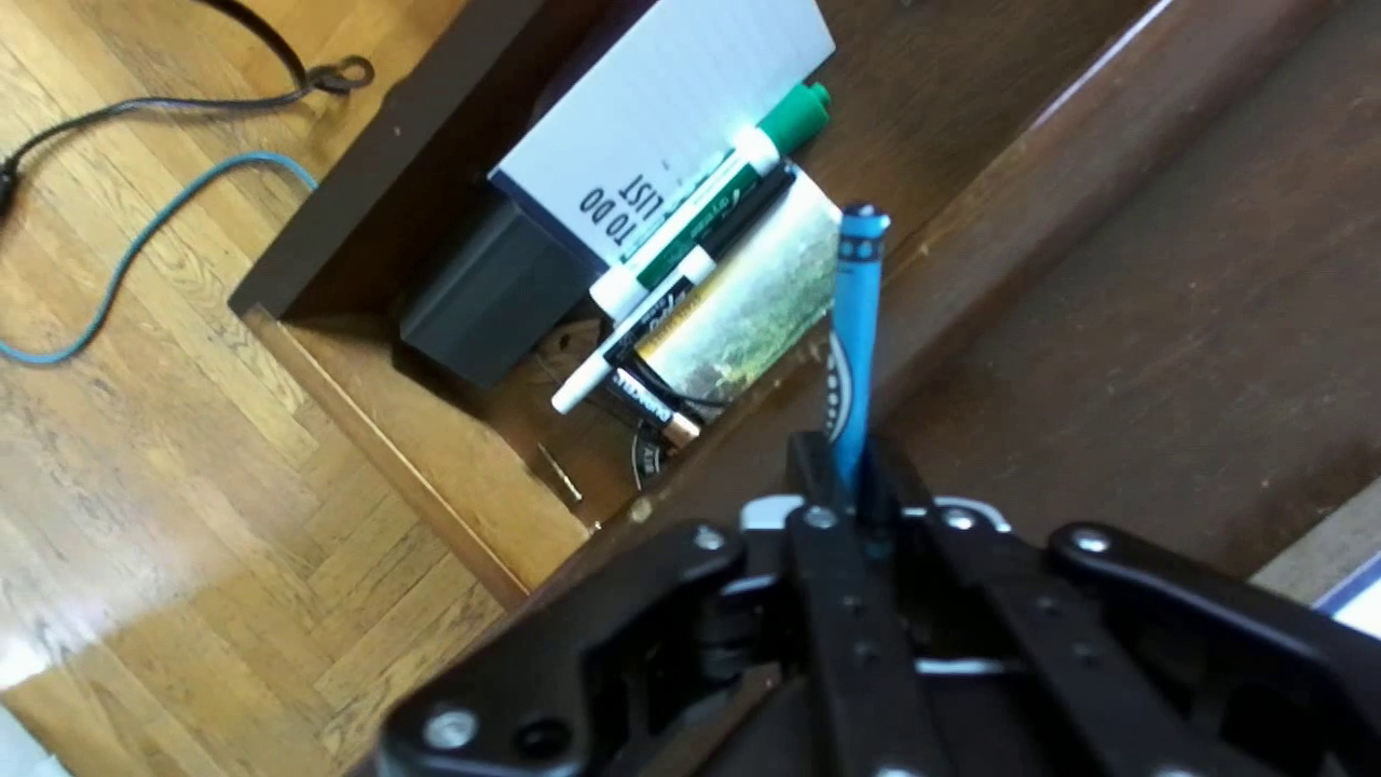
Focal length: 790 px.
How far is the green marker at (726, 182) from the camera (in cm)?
30.6
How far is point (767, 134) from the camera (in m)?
0.307
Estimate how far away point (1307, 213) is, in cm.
19.9
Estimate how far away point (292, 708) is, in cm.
107.8
